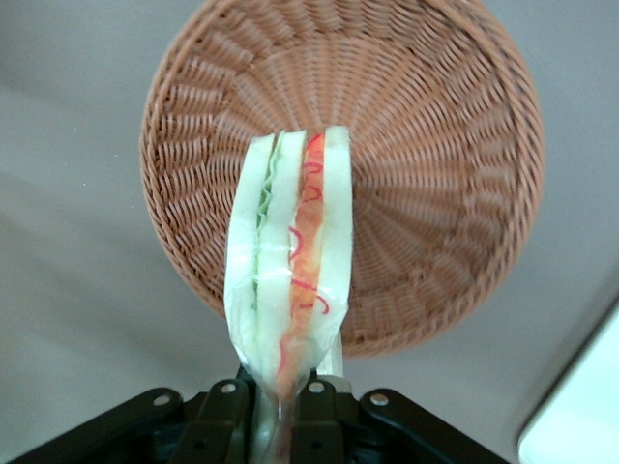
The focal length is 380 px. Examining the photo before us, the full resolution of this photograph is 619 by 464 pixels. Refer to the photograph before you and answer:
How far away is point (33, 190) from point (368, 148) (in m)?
0.339

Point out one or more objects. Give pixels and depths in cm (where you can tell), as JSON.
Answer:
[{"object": "woven bowl", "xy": [435, 146], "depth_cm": 28.9}, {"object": "clear-wrapped wedge", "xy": [290, 280]}]

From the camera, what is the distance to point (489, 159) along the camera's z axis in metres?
0.271

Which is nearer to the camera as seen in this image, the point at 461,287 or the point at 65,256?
the point at 461,287

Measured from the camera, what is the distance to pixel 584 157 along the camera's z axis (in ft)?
0.949

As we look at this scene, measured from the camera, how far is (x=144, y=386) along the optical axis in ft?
1.422

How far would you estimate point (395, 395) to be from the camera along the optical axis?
0.110 metres

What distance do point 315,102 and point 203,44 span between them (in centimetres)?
9.1

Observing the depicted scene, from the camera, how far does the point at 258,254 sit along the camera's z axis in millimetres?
143

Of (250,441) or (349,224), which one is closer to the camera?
(250,441)

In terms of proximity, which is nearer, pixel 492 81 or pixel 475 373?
pixel 492 81

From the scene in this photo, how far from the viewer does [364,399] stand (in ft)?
0.364

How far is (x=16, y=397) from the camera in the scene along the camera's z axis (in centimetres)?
47.4

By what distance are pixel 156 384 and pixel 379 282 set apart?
289mm

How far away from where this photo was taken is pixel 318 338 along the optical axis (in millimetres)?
130

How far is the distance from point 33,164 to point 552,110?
46.9 centimetres

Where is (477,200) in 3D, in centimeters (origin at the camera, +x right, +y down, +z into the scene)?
(12.7, -2.8, 28.7)

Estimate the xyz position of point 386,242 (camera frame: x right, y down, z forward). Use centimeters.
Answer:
(6.3, 0.4, 31.8)
